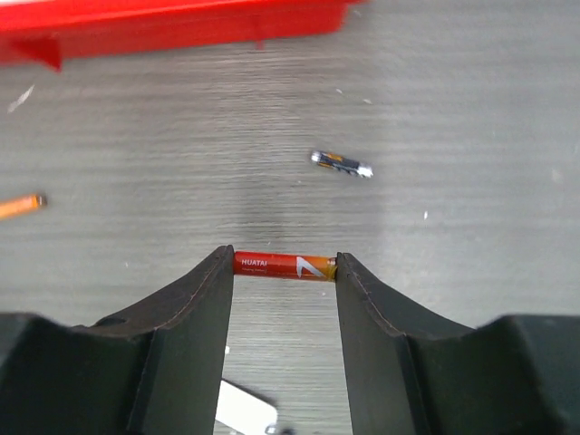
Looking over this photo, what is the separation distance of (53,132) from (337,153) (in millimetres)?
210

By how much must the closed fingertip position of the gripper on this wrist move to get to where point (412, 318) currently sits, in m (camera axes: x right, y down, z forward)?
(0.030, 0.005, -0.069)

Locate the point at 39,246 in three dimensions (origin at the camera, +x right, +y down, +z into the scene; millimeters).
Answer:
(-188, 21, 262)

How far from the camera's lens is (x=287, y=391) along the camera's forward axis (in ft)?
0.84

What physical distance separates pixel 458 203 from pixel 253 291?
15.8 cm

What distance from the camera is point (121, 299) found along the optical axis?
0.851 feet

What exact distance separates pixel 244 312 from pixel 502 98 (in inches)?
9.36

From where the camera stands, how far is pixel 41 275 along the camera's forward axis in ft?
0.86

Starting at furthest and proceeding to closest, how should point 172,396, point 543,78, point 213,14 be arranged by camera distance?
point 543,78 → point 213,14 → point 172,396

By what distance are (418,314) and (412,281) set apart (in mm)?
179

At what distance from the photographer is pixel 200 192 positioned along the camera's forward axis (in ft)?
0.84

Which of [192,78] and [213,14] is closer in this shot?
[213,14]

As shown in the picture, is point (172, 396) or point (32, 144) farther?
point (32, 144)

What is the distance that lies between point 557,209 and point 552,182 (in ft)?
0.06

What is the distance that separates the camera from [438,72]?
249 millimetres

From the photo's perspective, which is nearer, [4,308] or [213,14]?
[213,14]

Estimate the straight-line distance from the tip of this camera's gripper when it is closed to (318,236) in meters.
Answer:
0.11

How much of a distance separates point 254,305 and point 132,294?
0.295ft

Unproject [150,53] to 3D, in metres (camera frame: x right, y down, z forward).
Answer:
(-0.102, -0.120, 0.256)

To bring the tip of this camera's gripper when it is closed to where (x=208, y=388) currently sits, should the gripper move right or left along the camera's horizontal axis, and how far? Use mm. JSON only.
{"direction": "left", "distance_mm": 21}

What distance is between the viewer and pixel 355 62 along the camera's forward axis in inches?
9.87

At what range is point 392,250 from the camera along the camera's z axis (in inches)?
9.89

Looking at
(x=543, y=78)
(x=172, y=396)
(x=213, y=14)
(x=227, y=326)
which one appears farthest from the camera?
(x=543, y=78)

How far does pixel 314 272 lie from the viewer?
5.67 inches

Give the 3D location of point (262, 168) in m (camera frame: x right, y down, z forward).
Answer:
(-0.021, -0.035, 0.254)

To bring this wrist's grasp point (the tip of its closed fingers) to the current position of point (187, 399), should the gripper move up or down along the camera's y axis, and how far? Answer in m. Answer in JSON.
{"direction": "down", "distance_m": 0.025}

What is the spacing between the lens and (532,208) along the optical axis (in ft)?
0.81
